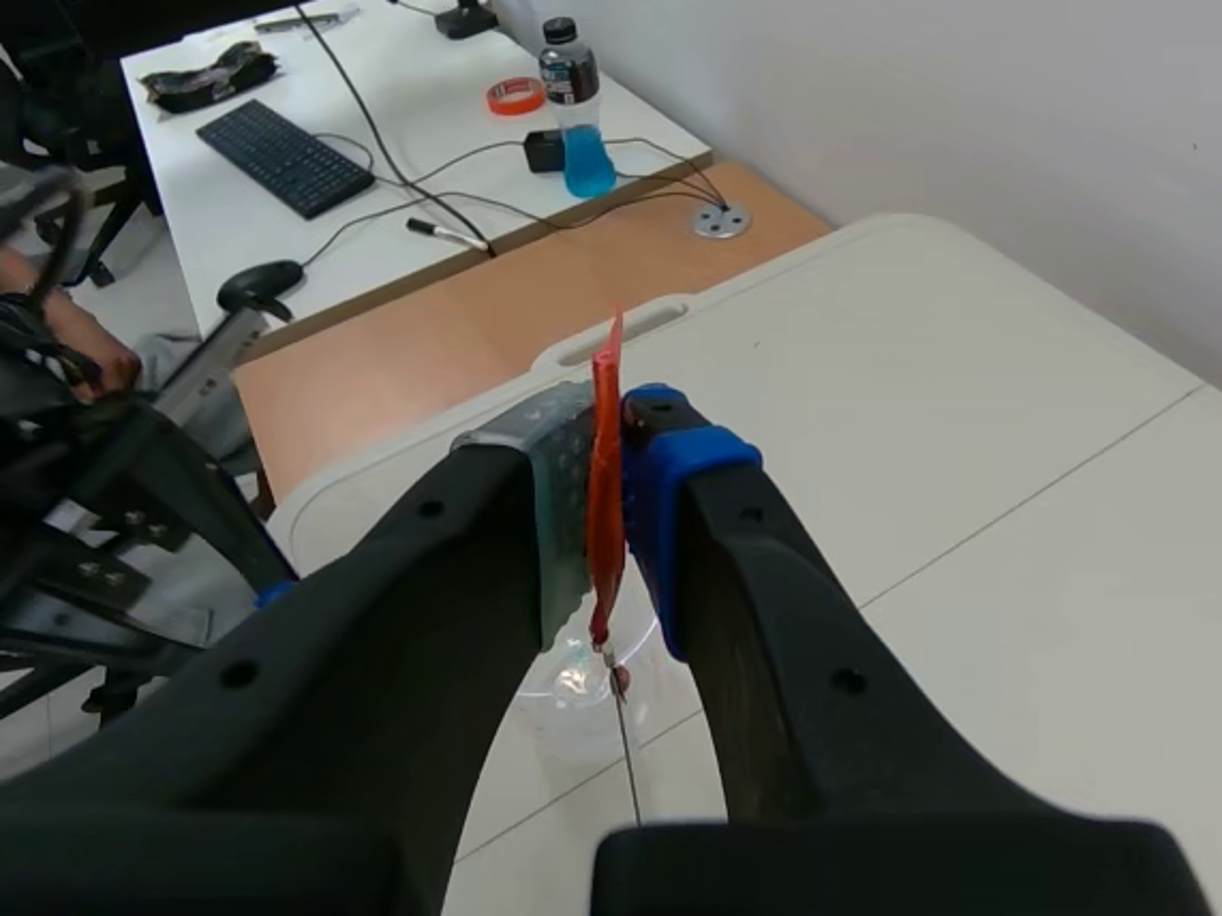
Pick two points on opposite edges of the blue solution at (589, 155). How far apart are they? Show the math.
Physical size ~ 9.5 cm
Opposite edges: (588, 125), (591, 197)
Size in pixels = sqrt((591 - 588)**2 + (197 - 125)**2) = 72 px
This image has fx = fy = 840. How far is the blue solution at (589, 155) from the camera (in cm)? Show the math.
Depth = focal length * physical size / size in pixels = 840 * 9.5 / 72 = 110.8 cm
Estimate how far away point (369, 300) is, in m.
1.03
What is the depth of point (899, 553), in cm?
45.7
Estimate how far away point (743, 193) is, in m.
1.11
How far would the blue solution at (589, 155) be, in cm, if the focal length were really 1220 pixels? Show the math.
Depth = focal length * physical size / size in pixels = 1220 * 9.5 / 72 = 161.0 cm
